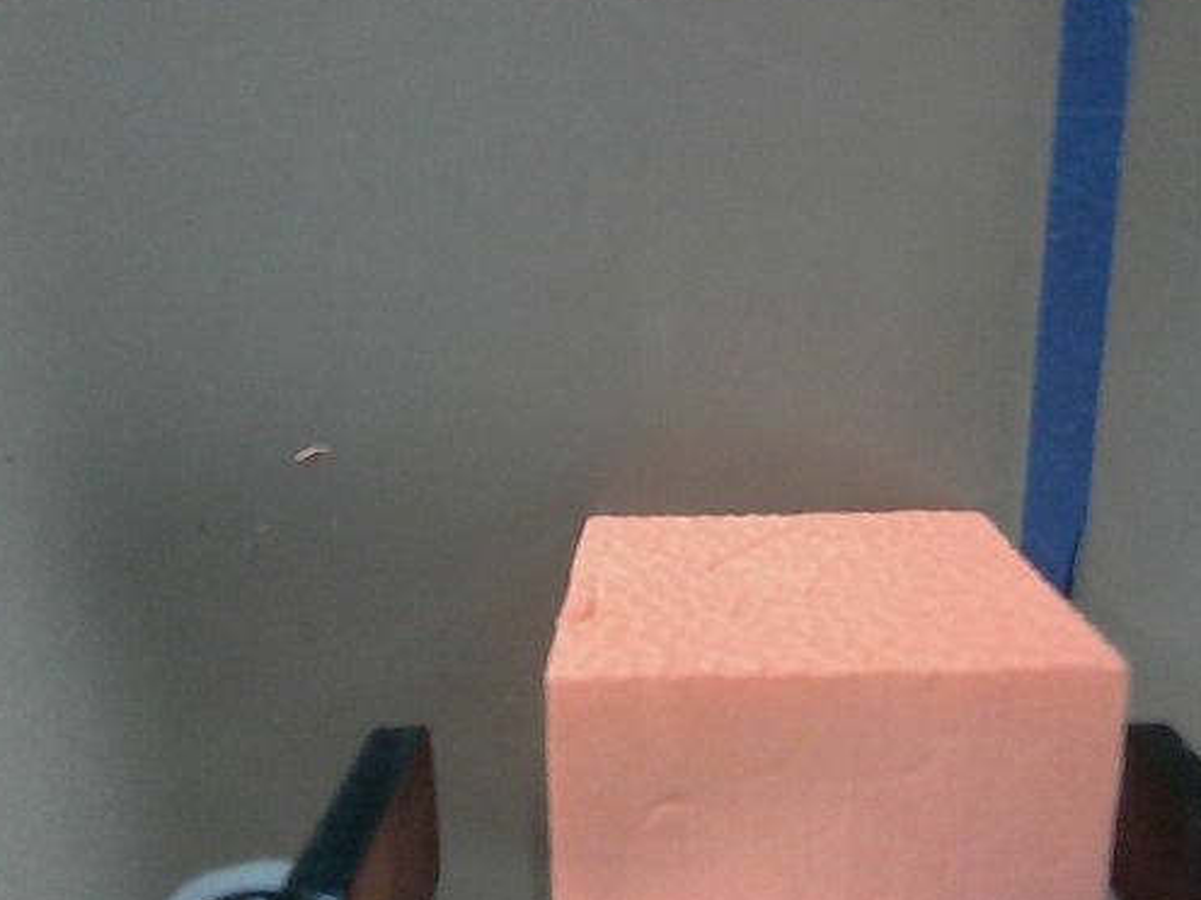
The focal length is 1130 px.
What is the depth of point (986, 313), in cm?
16.4
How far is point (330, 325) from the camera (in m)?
0.16
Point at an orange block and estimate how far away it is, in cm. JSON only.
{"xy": [836, 729], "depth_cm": 11.4}
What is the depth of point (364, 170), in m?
0.16
